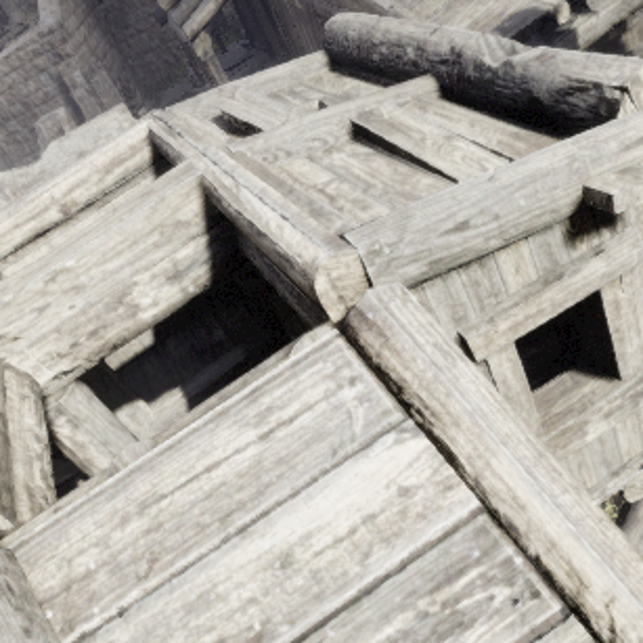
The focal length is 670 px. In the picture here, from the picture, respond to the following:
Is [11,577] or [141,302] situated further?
[141,302]

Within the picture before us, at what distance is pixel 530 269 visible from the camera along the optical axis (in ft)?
13.5

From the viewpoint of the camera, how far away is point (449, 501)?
118 inches

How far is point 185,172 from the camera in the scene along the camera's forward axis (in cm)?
555

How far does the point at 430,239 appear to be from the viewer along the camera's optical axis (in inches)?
144

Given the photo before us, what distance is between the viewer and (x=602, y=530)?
8.98 ft

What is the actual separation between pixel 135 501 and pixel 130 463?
0.21 metres

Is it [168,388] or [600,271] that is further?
[168,388]

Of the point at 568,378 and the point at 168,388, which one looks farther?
the point at 168,388

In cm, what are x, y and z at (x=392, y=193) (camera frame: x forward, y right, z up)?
(449, 47, 78)

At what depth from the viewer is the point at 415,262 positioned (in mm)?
3664

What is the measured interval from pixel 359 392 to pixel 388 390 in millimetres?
175

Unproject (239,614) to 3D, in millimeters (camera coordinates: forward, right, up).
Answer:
(2918, -376, -1350)

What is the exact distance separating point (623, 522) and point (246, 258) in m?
4.24

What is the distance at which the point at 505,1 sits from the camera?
10674 millimetres

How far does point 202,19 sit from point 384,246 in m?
17.8

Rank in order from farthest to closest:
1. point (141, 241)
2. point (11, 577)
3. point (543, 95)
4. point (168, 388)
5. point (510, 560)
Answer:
point (168, 388)
point (141, 241)
point (543, 95)
point (11, 577)
point (510, 560)

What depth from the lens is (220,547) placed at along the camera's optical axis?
3080 millimetres

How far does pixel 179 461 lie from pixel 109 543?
51 centimetres

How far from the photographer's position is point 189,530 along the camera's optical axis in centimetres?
315

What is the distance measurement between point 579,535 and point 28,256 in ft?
20.8

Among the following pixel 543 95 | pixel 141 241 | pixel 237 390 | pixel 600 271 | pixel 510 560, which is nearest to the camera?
pixel 510 560

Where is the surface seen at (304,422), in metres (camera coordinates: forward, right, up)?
(3.30, -0.08, -0.51)
